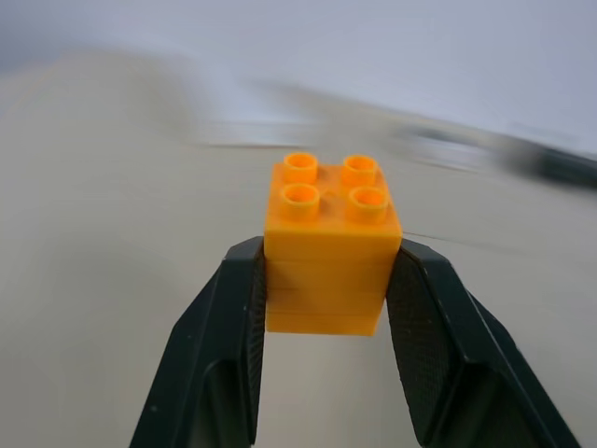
> Tell me how far into the scene point <332, 309> sits, measured from the camera.
Maybe 9.6 cm.
> Can you measure point <332, 309> to the yellow cube at <331, 243>?
Approximately 2.2 cm.
> closest to cam between point <285, 163> and point <431, 323>?
That would be point <431, 323>.
